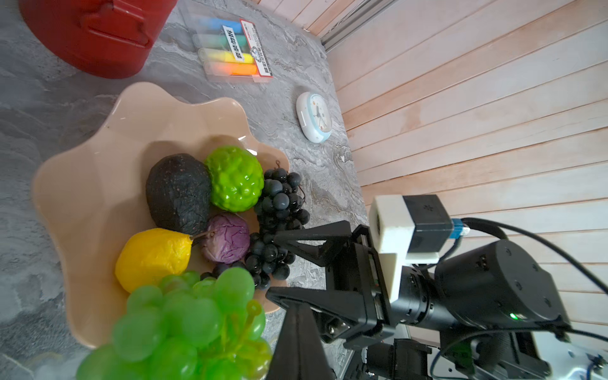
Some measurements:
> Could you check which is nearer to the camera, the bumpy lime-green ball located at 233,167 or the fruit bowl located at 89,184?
The fruit bowl, it seems.
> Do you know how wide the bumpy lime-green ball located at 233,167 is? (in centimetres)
Around 5.6 cm, I'd say.
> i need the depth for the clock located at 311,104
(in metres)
Maybe 0.447 m.
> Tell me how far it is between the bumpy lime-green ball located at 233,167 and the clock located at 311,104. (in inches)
About 11.1 in, straight-line.
